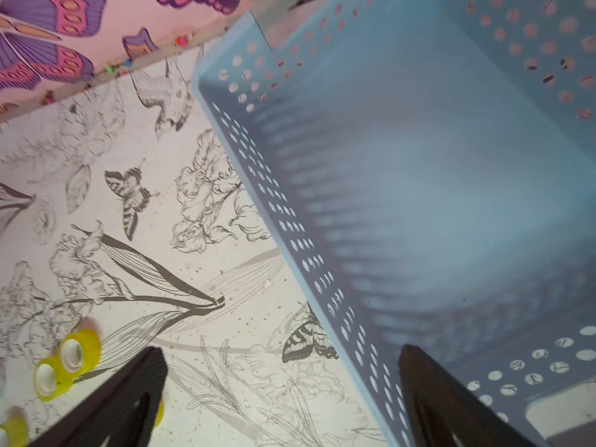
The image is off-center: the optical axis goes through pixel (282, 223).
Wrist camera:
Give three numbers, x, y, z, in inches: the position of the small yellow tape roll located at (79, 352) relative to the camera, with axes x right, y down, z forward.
[-9.6, 5.9, 12.0]

